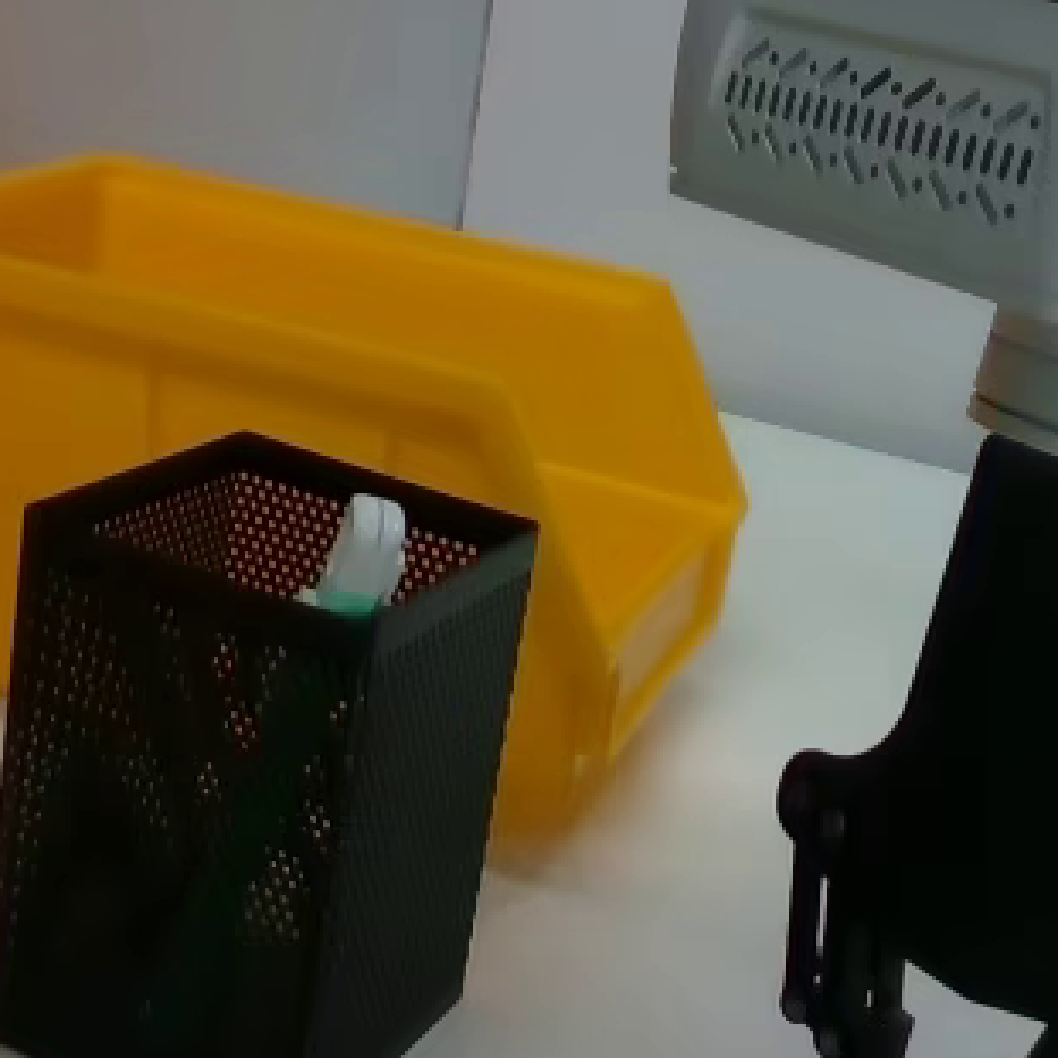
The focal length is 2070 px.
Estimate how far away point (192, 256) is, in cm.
61.9
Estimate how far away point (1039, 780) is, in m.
0.333
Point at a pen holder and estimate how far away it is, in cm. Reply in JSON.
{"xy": [250, 773], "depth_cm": 36.3}
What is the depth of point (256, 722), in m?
0.360
